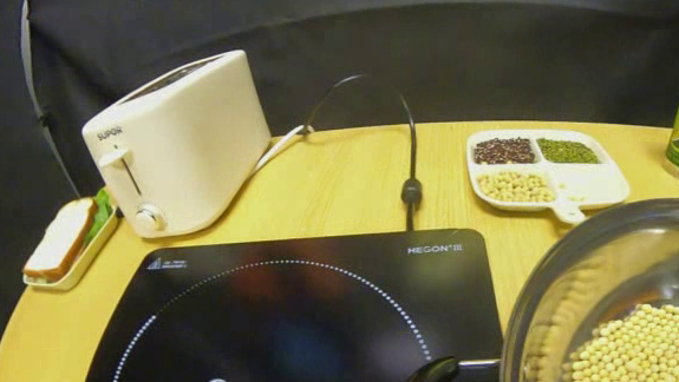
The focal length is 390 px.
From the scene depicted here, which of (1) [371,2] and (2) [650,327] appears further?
(1) [371,2]

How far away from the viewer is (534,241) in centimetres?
23.7

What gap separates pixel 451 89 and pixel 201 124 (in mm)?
373

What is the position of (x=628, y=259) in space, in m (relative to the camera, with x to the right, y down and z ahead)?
(0.152, 0.038, 0.155)

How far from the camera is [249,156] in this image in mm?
442

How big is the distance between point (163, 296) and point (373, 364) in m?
0.161

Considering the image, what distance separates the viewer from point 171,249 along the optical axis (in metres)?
0.279

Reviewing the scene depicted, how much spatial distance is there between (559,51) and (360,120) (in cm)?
33.4

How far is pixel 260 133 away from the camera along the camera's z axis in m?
0.473

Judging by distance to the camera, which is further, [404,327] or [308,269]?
[308,269]

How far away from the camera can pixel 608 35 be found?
0.440 meters

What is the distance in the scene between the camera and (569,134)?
34.1 cm

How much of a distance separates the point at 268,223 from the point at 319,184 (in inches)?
2.89

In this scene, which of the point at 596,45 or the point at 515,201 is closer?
the point at 515,201

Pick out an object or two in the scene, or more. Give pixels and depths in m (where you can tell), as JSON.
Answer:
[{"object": "black induction cooktop", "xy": [252, 329], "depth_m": 0.194}, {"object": "sandwich tray", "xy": [64, 242]}, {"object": "white toaster", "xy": [175, 142], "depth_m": 0.311}]

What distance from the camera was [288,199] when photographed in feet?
1.216

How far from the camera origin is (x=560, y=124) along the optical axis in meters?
0.455

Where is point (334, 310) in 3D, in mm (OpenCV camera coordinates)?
(-5, 71, 194)
